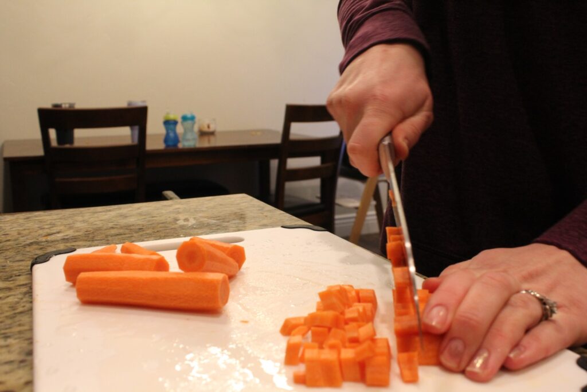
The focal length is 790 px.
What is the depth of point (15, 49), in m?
3.418
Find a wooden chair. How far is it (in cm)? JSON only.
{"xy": [311, 171], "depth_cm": 329.7}
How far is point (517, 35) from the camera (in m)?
1.448
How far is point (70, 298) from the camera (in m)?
1.282
